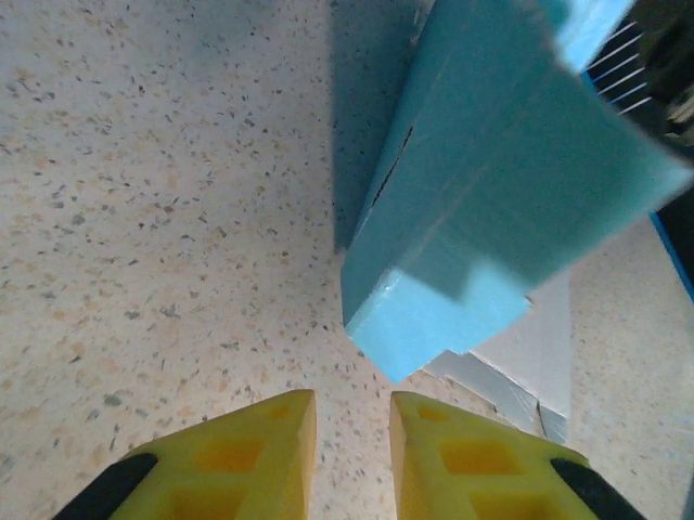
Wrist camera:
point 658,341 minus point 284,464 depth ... 0.33 m
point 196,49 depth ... 0.18 m
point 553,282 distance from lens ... 0.31 m
